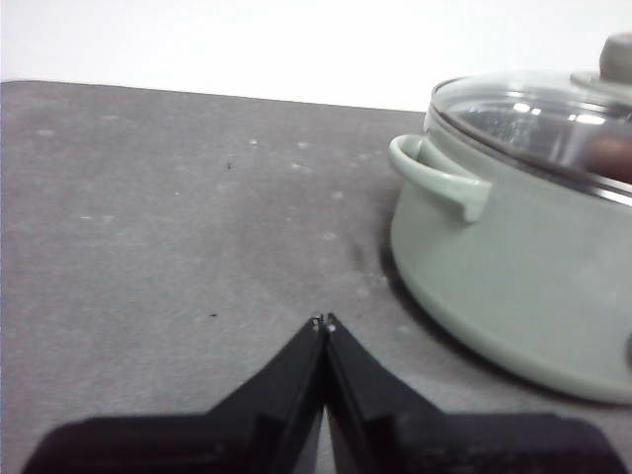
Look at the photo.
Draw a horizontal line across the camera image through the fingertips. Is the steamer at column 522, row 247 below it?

no

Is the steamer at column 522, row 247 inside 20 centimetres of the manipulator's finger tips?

yes

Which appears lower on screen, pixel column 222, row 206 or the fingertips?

the fingertips

